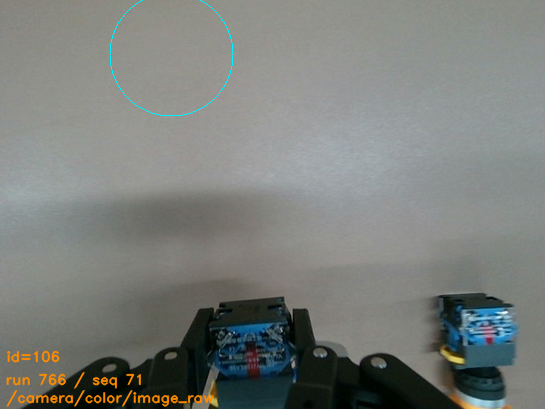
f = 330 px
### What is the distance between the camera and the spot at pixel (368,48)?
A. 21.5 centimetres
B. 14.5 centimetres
A

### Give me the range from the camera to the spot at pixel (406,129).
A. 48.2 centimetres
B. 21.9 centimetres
B

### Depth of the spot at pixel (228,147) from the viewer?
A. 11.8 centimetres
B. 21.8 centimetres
B

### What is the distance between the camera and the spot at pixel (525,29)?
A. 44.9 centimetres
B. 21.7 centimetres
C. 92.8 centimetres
B

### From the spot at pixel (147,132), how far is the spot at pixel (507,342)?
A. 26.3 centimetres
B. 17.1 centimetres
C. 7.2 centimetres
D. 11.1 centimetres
A

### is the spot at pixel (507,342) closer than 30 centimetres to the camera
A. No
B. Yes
B

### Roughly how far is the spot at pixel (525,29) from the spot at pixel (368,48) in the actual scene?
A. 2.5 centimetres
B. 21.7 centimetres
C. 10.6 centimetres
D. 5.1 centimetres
C

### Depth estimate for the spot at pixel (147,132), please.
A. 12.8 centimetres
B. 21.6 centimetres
B

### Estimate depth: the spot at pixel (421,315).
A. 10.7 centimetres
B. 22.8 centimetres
B

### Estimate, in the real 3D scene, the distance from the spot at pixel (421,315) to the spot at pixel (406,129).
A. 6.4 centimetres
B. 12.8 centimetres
B

